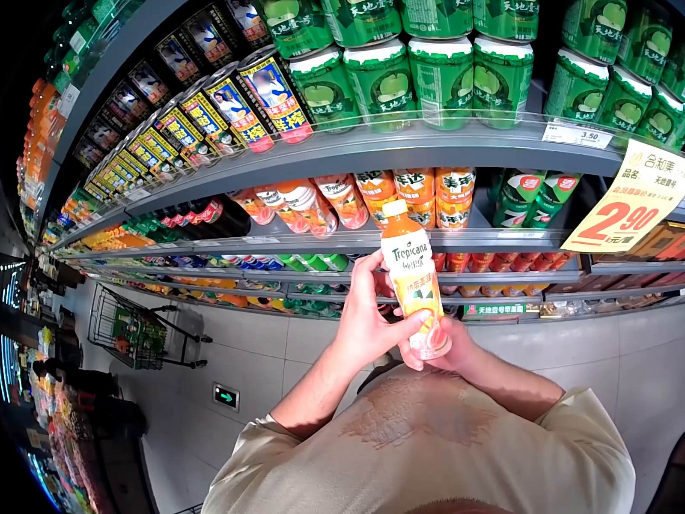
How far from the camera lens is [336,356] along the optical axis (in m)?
0.34

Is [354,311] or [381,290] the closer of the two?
[354,311]

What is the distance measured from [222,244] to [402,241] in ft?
1.77

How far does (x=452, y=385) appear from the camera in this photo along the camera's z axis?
13.87 inches

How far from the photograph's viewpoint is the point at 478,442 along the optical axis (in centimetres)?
21.2

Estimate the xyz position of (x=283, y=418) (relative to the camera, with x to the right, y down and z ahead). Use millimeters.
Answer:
(-105, 264, 369)

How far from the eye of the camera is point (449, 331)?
31.8cm

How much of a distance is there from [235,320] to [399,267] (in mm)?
1933

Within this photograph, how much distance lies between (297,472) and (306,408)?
5.85 inches

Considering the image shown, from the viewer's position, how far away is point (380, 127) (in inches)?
10.83

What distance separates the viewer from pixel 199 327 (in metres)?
2.00

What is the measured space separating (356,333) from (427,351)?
10.0 centimetres

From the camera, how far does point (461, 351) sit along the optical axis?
1.111 feet

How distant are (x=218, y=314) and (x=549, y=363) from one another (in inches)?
96.99

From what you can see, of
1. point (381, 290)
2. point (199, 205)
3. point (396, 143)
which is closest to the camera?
point (396, 143)

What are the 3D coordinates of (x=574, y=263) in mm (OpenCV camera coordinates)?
(723, 20, 591)

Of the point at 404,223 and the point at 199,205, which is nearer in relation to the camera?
the point at 404,223

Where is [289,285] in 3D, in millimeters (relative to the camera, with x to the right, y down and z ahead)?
(-261, 136, 1265)

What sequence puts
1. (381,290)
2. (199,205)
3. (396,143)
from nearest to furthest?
(396,143), (381,290), (199,205)

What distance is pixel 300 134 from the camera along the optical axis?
0.31 m

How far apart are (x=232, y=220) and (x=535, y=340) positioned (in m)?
1.63

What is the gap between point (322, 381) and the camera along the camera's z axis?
1.116 feet
